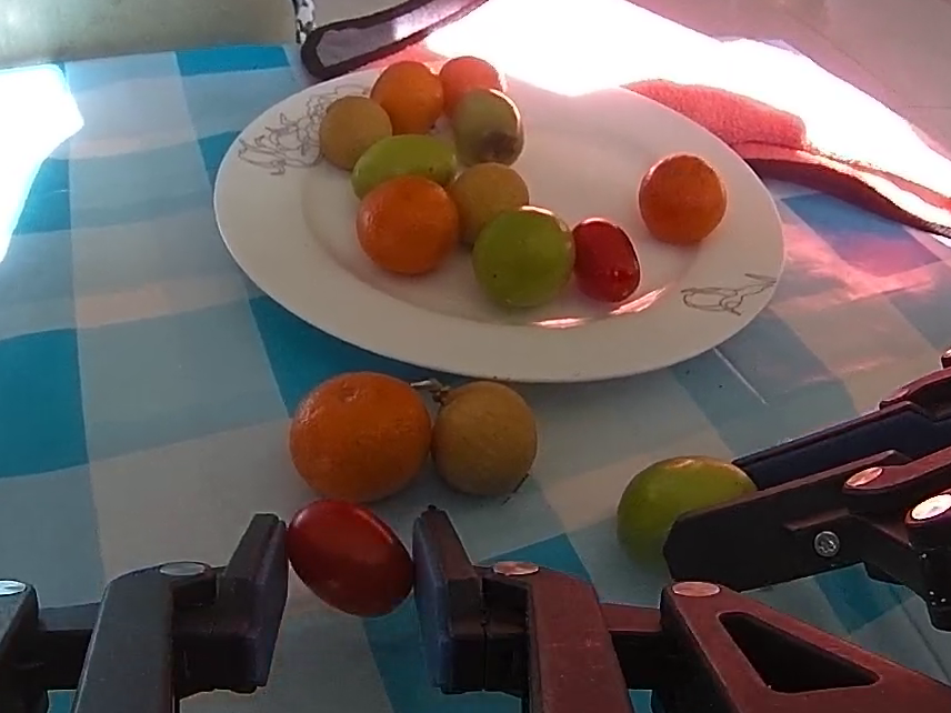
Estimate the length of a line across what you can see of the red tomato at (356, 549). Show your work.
Actual size ~ 1.8 cm
Endpoints: (313, 593), (385, 522)
Size in pixels = sqrt((385 - 313)**2 + (593 - 522)**2) = 101 px
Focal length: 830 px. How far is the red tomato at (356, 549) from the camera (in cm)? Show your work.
Depth = focal length * actual size / size in pixels = 830 * 1.8 / 101 = 14.8 cm
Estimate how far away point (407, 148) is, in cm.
27.8
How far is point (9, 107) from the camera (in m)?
0.36
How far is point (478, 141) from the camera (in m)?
0.30
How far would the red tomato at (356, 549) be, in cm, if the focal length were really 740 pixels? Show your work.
Depth = focal length * actual size / size in pixels = 740 * 1.8 / 101 = 13.2 cm
